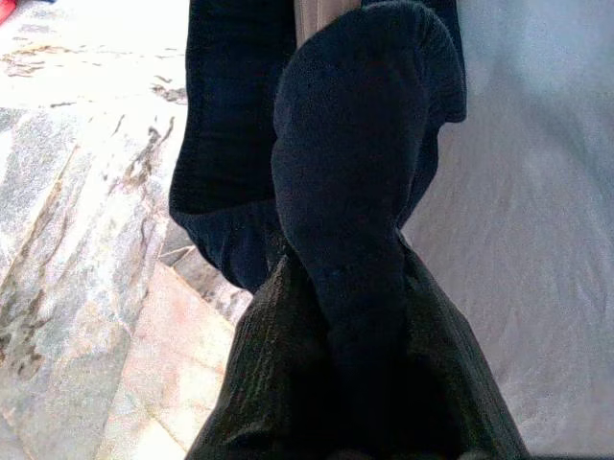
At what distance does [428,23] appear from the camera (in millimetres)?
75

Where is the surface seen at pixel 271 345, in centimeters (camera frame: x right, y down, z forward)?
(-0.6, 1.9, 6.1)

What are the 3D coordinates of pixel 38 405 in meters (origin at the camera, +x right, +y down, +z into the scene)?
(-0.490, 0.330, 0.709)

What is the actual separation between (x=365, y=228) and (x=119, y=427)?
805mm

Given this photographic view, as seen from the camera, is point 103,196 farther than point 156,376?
Yes

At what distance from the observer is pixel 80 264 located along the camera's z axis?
2.780 ft

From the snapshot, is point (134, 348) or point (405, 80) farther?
point (134, 348)

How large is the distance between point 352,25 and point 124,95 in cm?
122.9

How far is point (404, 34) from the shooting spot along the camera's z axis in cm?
6.8

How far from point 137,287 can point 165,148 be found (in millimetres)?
389

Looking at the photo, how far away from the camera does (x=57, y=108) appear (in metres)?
1.084

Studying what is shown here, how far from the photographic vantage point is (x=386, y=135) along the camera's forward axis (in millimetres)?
64

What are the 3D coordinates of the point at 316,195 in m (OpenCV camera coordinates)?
(0.002, -0.005, 0.066)

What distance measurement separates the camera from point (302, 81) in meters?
0.064

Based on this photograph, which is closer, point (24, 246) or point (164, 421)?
point (164, 421)

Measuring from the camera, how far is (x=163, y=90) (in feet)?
3.706

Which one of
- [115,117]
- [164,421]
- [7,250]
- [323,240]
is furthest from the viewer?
[115,117]

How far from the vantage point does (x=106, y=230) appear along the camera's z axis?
0.890 metres

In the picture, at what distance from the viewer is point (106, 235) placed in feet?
2.903

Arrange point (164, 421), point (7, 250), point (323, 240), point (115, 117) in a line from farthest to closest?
point (115, 117), point (7, 250), point (164, 421), point (323, 240)

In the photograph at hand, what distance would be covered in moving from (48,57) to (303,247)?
1.483m
